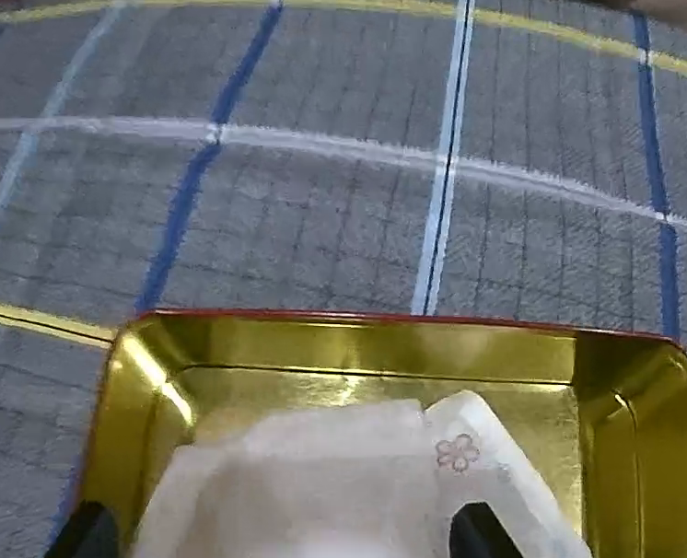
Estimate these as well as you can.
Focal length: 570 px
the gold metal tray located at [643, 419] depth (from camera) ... 17 cm
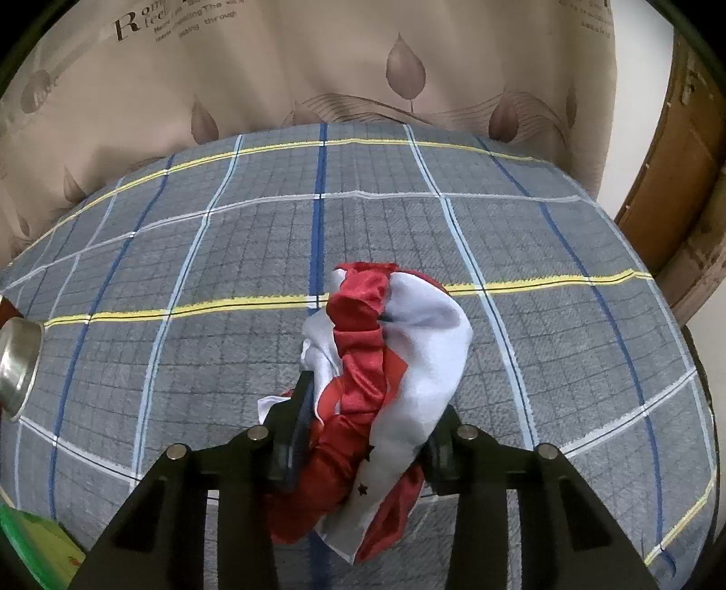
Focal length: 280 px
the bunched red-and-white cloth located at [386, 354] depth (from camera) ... 10 cm
